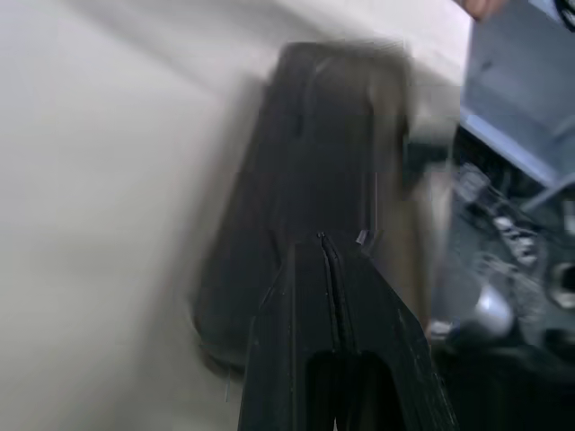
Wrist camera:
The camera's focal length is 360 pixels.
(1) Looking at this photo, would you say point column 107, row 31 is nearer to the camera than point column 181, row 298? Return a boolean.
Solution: false
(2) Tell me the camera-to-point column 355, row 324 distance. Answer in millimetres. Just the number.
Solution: 61
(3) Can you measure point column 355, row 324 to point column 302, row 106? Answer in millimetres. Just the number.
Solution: 156
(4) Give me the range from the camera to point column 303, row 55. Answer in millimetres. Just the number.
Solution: 216
